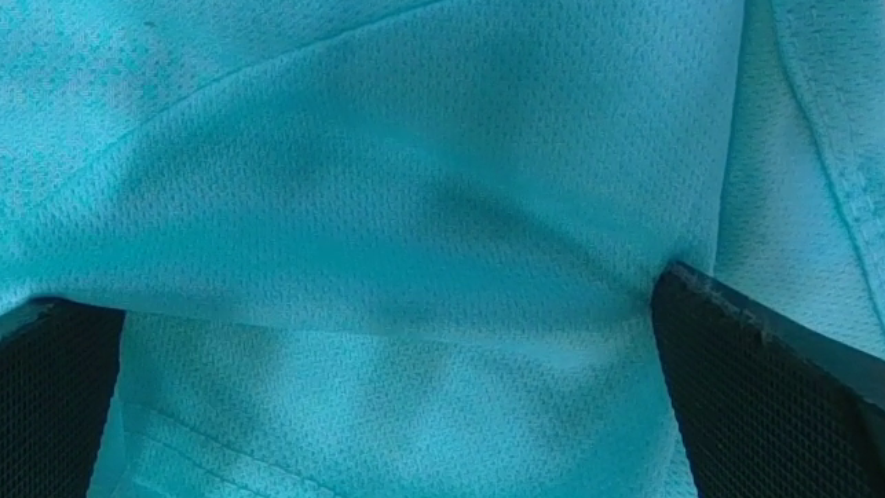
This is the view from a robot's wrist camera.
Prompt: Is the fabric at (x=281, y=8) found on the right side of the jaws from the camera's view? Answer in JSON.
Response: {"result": false}

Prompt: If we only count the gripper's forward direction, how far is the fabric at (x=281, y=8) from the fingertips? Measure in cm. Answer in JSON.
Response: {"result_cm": 1.7}

